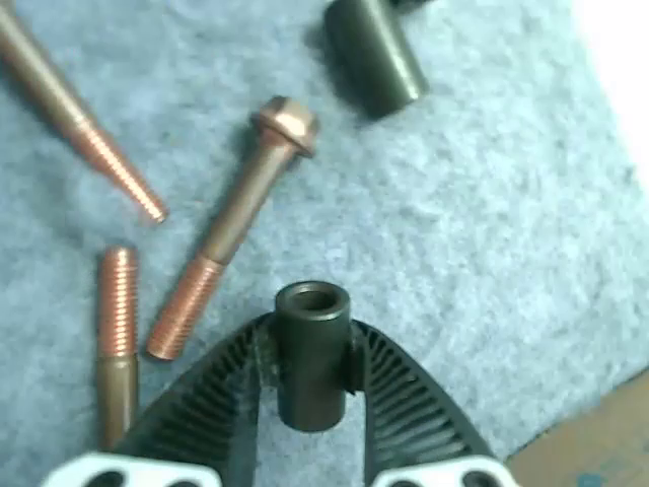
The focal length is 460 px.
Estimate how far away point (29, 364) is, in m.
0.12
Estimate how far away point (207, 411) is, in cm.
8.8
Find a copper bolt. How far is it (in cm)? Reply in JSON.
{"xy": [238, 217], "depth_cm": 12.0}
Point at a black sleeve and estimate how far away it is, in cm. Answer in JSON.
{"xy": [312, 370], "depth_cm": 10.9}
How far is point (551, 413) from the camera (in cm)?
15.7
